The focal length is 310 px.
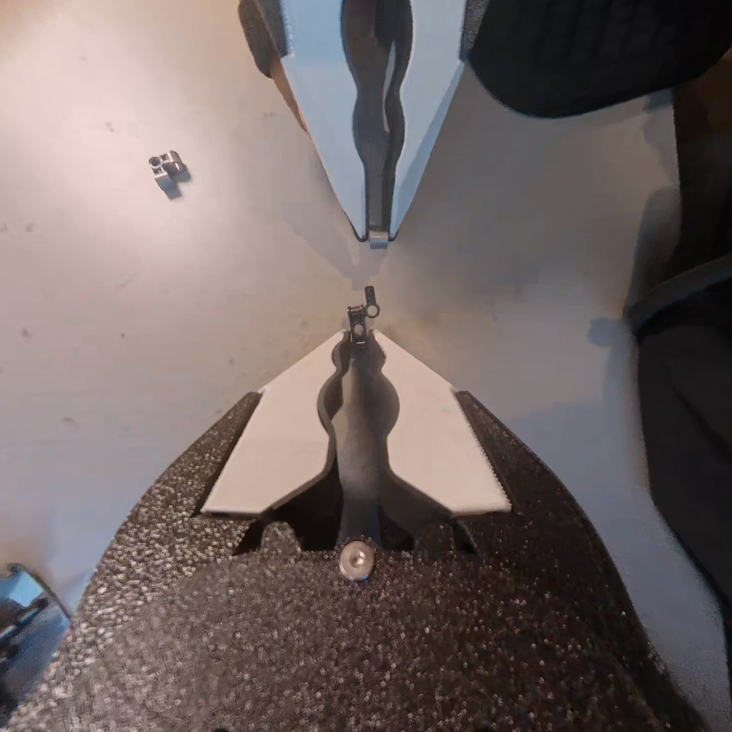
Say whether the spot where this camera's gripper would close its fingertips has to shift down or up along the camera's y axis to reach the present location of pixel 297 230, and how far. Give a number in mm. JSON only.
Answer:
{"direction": "up", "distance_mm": 59}

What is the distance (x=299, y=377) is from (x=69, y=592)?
14.5 cm

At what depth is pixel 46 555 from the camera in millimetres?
134

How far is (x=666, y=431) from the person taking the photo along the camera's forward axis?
15.4cm

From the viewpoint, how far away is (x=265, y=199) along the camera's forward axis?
0.17m

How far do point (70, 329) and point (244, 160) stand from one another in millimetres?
125

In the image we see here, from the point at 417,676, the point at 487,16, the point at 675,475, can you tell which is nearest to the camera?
the point at 417,676

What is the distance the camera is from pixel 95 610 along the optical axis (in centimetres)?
4.9

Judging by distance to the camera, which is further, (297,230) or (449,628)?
(297,230)

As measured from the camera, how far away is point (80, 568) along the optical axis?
0.442ft

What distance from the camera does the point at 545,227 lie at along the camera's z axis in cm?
17.9

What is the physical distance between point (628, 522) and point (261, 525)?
187mm

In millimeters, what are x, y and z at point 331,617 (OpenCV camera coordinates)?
(-5, 37, 45)

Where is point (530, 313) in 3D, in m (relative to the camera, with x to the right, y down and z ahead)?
(0.092, -0.029, 0.171)

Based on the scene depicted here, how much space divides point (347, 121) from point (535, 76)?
14.5 centimetres

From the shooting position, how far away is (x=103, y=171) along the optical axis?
16.2cm

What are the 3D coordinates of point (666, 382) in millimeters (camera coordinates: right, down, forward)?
(152, 9, 155)

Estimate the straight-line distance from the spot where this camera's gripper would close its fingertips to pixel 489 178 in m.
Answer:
0.12

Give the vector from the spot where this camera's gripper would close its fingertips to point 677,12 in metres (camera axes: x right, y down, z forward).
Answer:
(0.185, -0.196, 0.030)

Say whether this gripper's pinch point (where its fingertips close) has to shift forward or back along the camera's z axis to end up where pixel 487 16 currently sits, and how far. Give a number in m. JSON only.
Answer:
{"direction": "forward", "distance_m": 0.025}

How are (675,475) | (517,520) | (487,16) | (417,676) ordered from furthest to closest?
(487,16)
(675,475)
(517,520)
(417,676)

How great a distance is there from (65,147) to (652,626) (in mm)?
383

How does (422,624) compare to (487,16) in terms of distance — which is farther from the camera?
(487,16)

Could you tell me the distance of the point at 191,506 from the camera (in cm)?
6.4

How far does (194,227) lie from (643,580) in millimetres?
290

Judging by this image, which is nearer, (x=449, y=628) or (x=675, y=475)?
(x=449, y=628)

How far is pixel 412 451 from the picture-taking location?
77 millimetres
